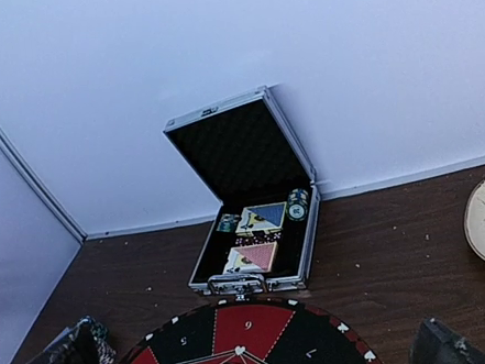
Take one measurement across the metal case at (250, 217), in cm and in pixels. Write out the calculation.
Physical size: about 30.8 cm
Opposite edges: (231, 97), (263, 292)
Size in pixels = sqrt((263 - 231)^2 + (292 - 97)^2) = 198 px
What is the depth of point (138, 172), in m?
0.809
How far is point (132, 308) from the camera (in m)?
0.663
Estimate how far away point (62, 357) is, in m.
0.072
